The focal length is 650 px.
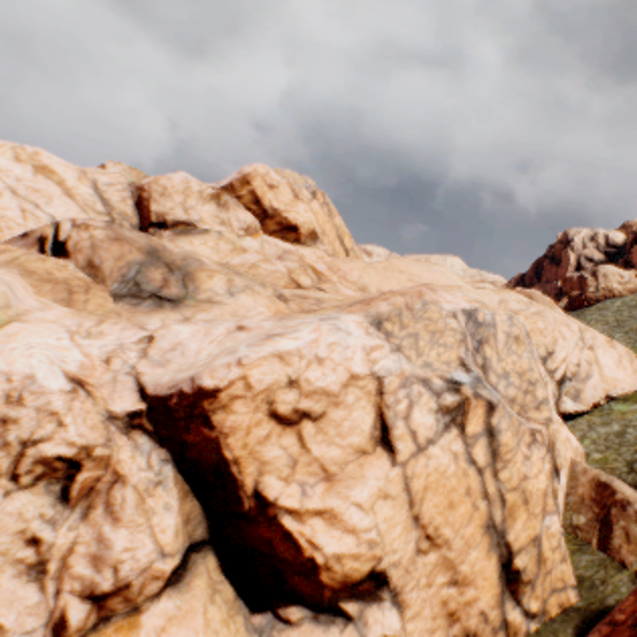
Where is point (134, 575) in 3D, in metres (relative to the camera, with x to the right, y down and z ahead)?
(-5.20, 7.65, 20.25)

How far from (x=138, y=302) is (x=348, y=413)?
41.0 feet

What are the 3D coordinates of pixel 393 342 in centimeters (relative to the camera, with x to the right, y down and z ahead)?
(321, 105, 2651)

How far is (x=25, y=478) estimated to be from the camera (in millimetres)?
20857

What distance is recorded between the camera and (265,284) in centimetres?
3387

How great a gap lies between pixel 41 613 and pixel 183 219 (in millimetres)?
28877

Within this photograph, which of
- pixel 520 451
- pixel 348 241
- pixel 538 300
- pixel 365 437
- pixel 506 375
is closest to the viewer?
pixel 365 437

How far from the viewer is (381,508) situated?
2217cm

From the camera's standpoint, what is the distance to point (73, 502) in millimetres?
20873

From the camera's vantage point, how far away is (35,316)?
92.3 ft

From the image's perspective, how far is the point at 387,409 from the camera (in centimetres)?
2386

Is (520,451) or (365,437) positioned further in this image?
(520,451)

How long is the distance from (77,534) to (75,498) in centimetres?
106

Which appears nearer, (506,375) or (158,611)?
(158,611)

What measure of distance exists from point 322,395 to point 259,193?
95.1 feet

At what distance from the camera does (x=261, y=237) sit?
4375 centimetres

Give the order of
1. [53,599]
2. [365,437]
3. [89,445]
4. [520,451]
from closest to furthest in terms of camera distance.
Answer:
1. [53,599]
2. [89,445]
3. [365,437]
4. [520,451]

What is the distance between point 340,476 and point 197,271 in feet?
47.4

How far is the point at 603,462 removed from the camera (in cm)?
3877

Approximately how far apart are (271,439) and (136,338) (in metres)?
8.35

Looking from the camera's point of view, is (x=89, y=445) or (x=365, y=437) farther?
(x=365, y=437)

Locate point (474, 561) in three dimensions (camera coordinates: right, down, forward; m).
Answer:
(6.28, 9.78, 24.82)

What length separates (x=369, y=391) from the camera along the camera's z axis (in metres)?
23.7
